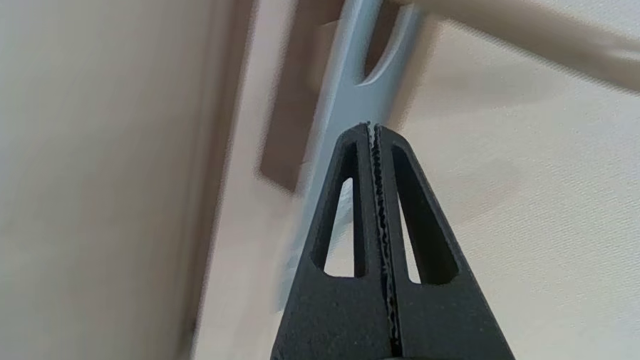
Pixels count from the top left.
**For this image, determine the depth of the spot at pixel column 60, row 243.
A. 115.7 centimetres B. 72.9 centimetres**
B

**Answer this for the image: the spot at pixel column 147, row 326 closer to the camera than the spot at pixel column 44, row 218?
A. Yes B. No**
B

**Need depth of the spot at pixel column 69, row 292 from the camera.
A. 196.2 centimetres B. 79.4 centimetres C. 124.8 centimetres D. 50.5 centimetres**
B

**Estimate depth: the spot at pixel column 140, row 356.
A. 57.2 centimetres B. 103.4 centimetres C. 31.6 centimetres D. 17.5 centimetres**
B

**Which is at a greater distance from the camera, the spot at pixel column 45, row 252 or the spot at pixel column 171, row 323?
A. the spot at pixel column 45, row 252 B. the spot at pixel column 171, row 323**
B

